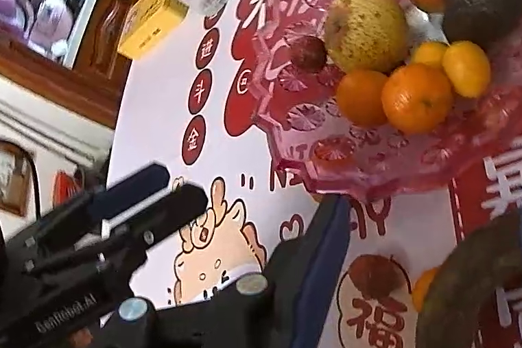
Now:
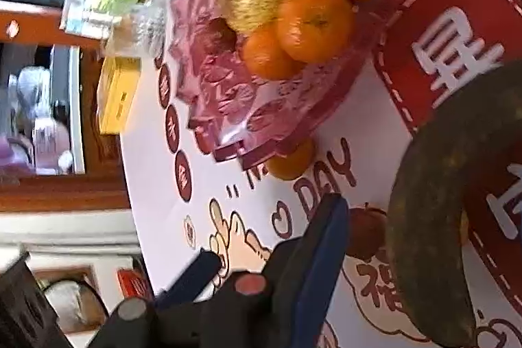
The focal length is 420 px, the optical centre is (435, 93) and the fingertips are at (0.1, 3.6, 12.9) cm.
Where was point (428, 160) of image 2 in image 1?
[485, 254]
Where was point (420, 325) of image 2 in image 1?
out of view
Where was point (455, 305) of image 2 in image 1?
out of view
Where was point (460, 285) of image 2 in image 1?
out of view
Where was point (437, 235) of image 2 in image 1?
[469, 311]
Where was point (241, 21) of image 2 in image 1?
[344, 57]
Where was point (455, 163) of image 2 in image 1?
[504, 263]
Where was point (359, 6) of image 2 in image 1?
[458, 102]
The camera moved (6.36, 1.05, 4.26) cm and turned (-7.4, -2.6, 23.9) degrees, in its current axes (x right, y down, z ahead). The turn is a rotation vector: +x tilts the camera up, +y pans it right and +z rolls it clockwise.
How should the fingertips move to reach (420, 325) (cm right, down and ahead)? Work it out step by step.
In image 1: out of view, so can't triangulate
Depth ≈ 15.6 cm
Right of the camera ≈ -0.6 cm
Down from the camera ≈ 9.6 cm
From the fingertips = (right, down, depth) − fingertips = (-0.6, 9.6, 15.6) − (0.1, 3.6, 12.9) = (-0.7, 6.0, 2.7) cm
Between the fingers? no
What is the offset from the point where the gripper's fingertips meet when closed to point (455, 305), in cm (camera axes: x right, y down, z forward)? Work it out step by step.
In image 1: out of view, so can't triangulate
Depth ≈ 14.8 cm
Right of the camera ≈ 0.8 cm
Down from the camera ≈ 8.2 cm
From the fingertips = (right, down, depth) − fingertips = (0.8, 8.2, 14.8) − (0.1, 3.6, 12.9) = (0.7, 4.6, 1.9) cm
Between the fingers? no
